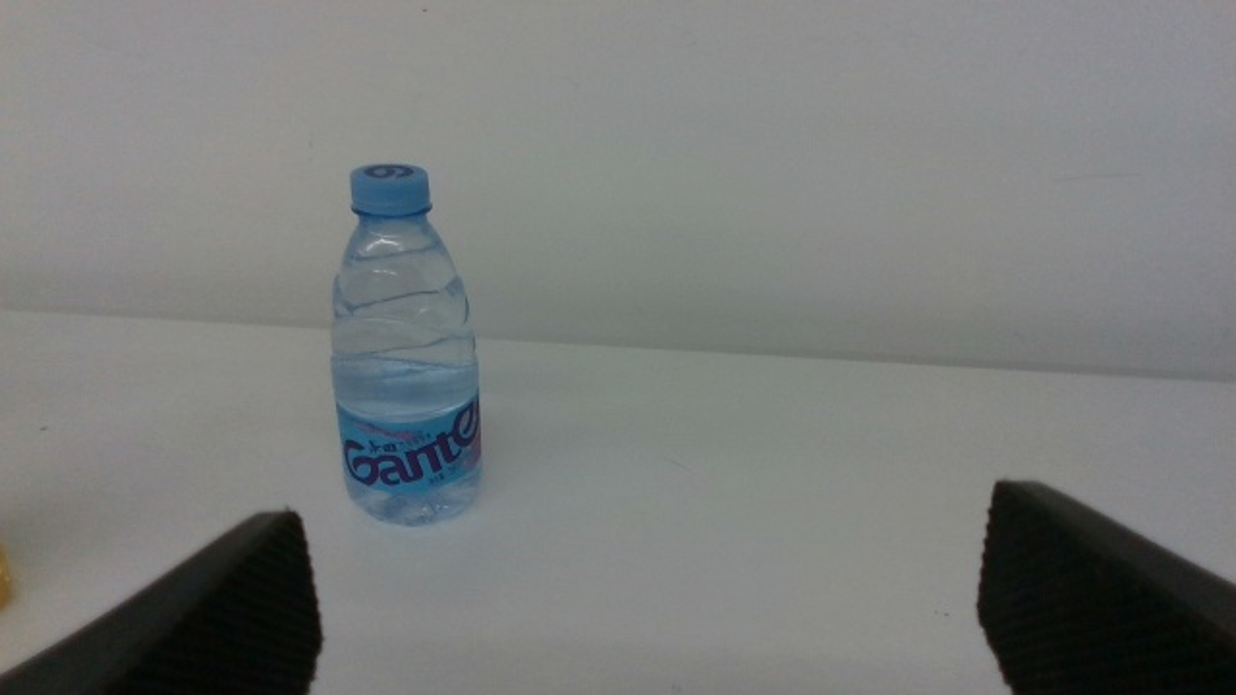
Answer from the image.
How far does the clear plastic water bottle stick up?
16.5 cm

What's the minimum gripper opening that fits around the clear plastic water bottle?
6.4 cm

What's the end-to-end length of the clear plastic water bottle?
17.1 cm

